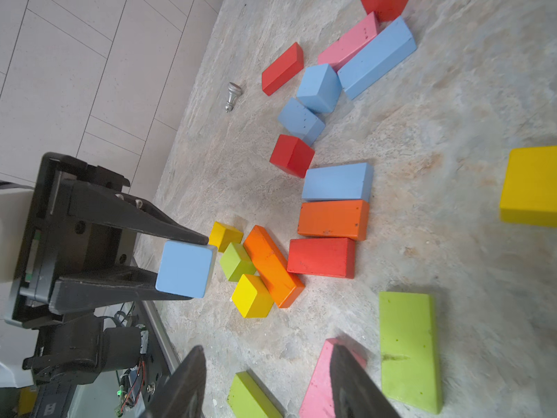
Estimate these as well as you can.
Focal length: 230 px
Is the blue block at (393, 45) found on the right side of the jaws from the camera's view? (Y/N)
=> Y
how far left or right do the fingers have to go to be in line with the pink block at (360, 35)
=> Right: 0.087 meters
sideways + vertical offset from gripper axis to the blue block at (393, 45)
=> Right: 0.105 meters / up: 0.124 meters
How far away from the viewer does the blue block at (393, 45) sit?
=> 0.200 meters
